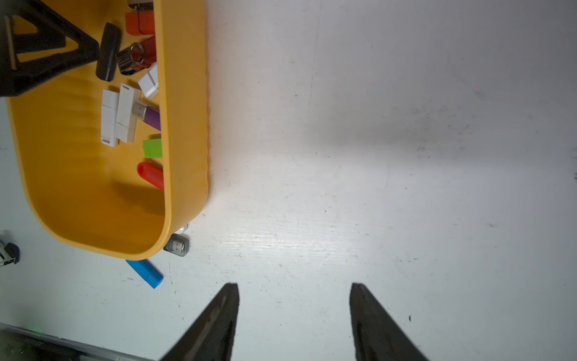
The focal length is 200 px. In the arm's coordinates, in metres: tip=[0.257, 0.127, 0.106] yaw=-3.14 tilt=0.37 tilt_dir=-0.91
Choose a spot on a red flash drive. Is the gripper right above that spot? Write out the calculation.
Red flash drive: pixel (137, 57)
Going straight down, the gripper lands at: (313, 218)
Gap right in the picture ≈ -0.174 m
Gap up in the picture ≈ 0.140 m
Picture right, in the arm's axes = (cos(yaw), sin(yaw)) = (cos(-3.14), sin(-3.14)) = (-1.000, -0.002)
Picture up, in the arm's axes = (-sin(yaw), cos(yaw)) = (0.002, -1.000)
Move = gap right × picture right + gap up × picture up = -0.174 × (-1.000, -0.002) + 0.140 × (0.002, -1.000) = (0.174, -0.140) m
New position = tip + move = (0.257, 0.127) + (0.174, -0.140) = (0.431, -0.013) m
Length of the move = √(0.174² + (-0.140)²) = 0.223 m
Lined up (within 0.02 m)? 0.223 ≥ 0.02, so no
